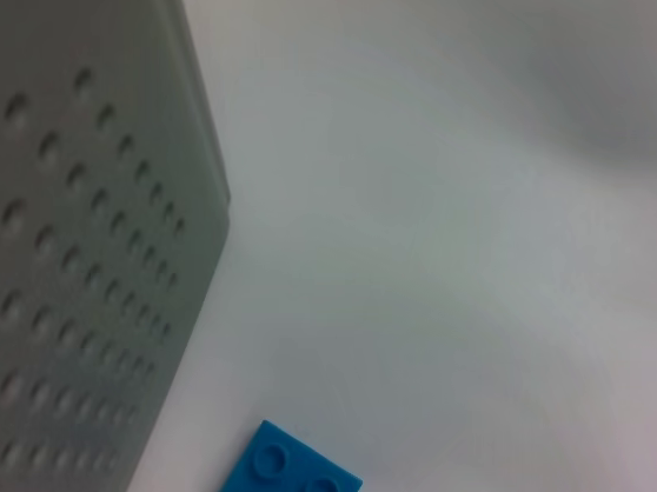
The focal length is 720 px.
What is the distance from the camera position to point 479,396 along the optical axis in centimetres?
20.2

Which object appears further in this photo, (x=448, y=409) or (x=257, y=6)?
(x=257, y=6)

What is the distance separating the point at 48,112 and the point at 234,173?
0.14 metres

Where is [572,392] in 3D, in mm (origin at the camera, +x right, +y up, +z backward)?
(68, -41, -202)

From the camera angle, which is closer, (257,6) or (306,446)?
(306,446)

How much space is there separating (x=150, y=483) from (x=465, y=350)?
0.10m

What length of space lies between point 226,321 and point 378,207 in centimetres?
5.7

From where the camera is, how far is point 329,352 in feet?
0.68

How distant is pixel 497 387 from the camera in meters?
0.20

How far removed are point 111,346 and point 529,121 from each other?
14.9 cm

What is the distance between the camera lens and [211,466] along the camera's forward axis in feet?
0.65

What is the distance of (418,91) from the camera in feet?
0.76

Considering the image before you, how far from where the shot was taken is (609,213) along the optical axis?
21.7 cm

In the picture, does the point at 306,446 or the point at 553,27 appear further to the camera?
the point at 553,27

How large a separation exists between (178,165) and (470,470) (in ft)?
0.38

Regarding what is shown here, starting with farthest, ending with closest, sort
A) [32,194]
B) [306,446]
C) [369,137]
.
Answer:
1. [369,137]
2. [306,446]
3. [32,194]

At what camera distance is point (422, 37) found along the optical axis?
23.6 centimetres

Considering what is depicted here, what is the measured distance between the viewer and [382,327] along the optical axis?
0.683ft

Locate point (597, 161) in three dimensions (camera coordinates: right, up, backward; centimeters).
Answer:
(8.1, 2.5, -22.2)

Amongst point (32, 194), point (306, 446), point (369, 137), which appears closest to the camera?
point (32, 194)

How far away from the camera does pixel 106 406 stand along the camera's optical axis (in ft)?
0.48

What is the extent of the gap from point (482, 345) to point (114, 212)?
125mm

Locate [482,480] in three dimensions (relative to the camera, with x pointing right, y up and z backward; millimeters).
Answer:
(42, -64, -196)
